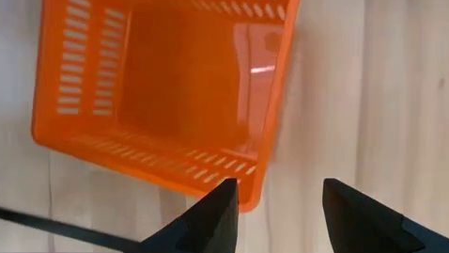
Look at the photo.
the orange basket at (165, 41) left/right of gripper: left
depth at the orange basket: 22.7 centimeters
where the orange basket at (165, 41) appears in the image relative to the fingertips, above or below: above
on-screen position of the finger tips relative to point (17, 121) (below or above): below
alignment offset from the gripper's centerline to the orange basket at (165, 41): left 7.7 centimeters, then up 4.2 centimeters
